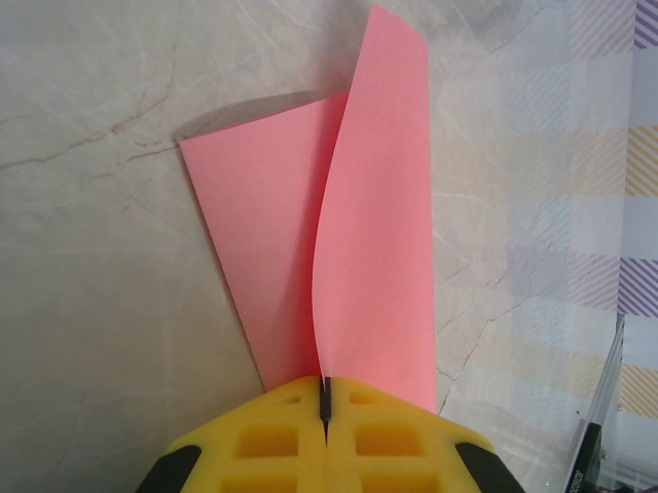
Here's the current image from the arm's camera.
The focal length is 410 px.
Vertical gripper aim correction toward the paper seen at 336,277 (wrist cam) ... up
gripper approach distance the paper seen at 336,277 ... 1.4 cm
